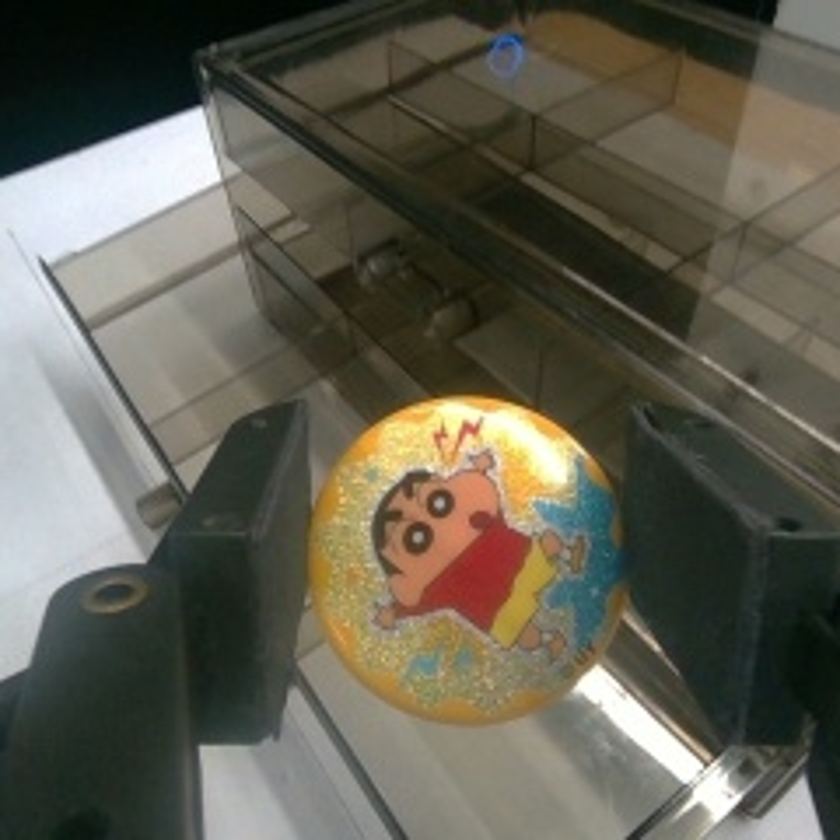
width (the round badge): 4 centimeters
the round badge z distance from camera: 8 centimeters
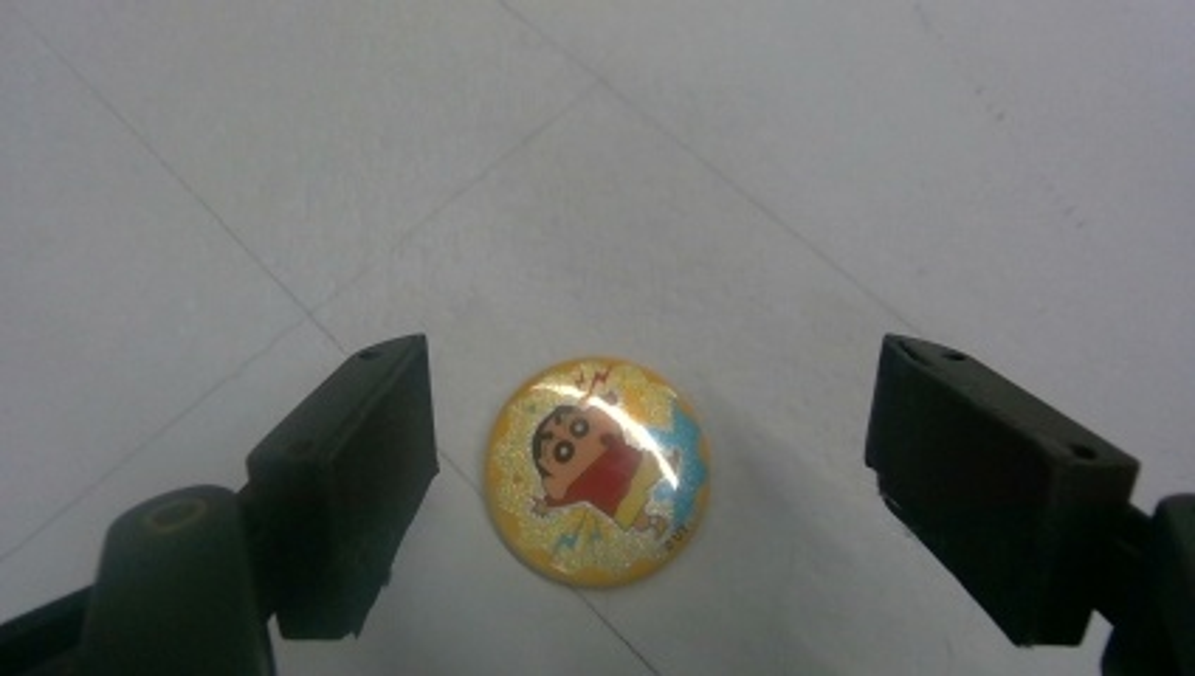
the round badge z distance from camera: 12 centimeters
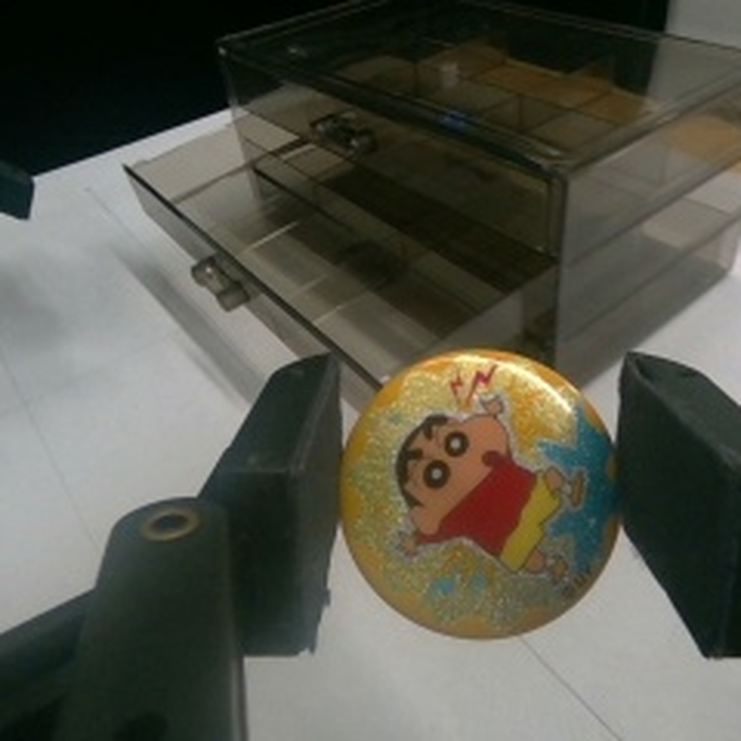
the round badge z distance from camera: 8 centimeters
